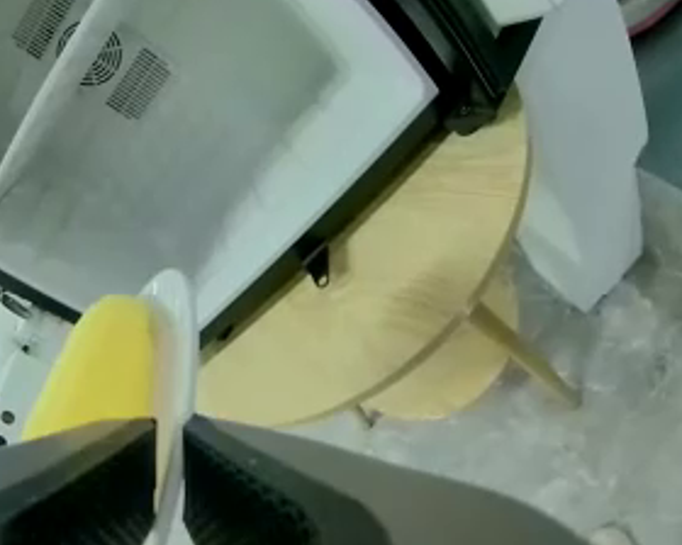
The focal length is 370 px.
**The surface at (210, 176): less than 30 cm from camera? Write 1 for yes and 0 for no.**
0

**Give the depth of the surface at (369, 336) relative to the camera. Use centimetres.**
30.8 cm.

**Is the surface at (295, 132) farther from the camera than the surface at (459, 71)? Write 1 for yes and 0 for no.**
1

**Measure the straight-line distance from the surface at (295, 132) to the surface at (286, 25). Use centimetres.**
13.3 cm.

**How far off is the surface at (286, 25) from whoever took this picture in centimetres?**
39.4 cm.

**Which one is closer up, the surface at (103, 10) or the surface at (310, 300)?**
The surface at (103, 10).

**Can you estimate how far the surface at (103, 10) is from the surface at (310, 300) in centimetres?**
32.2 cm.

